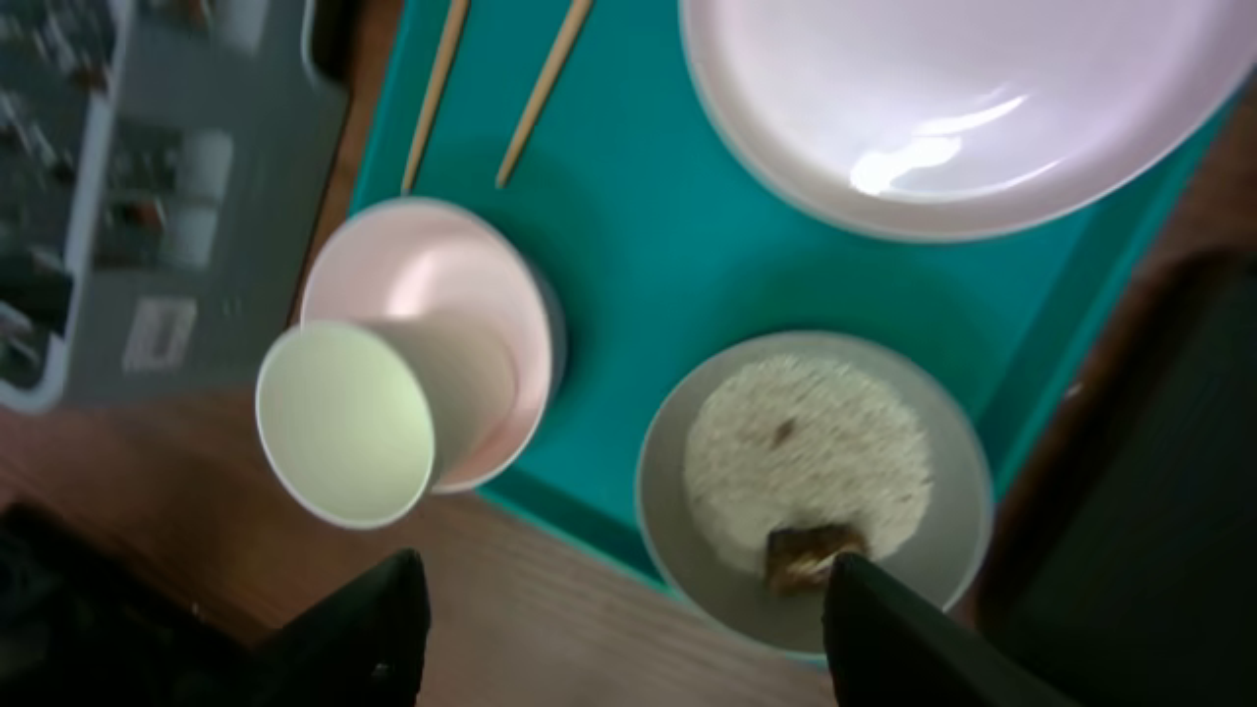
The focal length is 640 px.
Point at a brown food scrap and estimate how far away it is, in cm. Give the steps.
Pixel: (806, 548)
Opposite edges: (813, 528), (818, 589)
Size in the image = sqrt((818 - 813)**2 + (589 - 528)**2) = 61 px
Actual size ~ 2.3 cm
Distance = focal length * actual size / size in the image = 640 * 2.3 / 61 = 24.1 cm
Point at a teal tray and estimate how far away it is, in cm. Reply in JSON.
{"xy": [688, 266], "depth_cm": 27.2}
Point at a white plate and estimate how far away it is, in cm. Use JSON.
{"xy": [939, 118], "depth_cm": 23.3}
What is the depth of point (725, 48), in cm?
24.5
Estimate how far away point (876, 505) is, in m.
0.250
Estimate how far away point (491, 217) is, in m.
0.296
